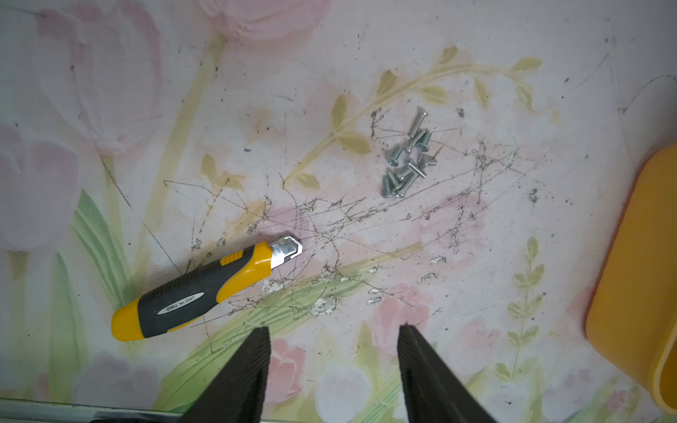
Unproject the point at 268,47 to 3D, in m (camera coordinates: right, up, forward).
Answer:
(-0.050, 0.115, 0.183)

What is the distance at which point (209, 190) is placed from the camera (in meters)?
0.20

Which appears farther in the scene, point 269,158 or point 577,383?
point 577,383

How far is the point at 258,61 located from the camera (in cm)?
18.4

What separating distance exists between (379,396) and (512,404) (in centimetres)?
16.5

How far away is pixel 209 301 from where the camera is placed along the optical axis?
0.19m

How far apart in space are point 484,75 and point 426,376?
0.23 metres

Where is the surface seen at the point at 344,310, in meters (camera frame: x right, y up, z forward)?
(0.010, -0.094, 0.232)

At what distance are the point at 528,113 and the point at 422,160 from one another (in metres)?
0.11

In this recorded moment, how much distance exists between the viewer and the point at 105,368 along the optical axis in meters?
0.21

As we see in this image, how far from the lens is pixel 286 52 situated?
0.609 ft

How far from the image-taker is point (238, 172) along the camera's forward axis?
0.20 metres

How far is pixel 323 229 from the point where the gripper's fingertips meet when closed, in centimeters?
12.4

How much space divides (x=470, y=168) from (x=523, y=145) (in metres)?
0.06

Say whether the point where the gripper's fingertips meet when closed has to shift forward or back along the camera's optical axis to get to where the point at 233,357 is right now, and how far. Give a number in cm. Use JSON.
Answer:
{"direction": "back", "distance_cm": 1.9}

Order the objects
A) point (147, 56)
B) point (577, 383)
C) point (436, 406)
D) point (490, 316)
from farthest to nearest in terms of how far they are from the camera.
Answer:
point (577, 383)
point (490, 316)
point (147, 56)
point (436, 406)

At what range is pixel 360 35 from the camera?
0.19m

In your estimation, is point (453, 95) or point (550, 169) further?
point (550, 169)

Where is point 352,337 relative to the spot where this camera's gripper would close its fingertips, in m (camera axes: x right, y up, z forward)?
(0.018, -0.072, 0.143)

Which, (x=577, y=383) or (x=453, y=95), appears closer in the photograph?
(x=453, y=95)

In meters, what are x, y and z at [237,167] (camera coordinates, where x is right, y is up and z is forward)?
(-0.080, 0.030, 0.196)

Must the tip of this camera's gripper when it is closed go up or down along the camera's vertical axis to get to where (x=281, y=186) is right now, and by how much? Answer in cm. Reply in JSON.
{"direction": "up", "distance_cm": 6.7}

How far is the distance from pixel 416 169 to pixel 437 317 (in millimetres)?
147

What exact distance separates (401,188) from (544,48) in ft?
0.56

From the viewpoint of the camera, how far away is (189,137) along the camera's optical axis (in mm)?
188

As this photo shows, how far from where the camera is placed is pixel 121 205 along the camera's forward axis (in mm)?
191

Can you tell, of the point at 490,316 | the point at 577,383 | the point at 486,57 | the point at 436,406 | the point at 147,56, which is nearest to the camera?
the point at 436,406
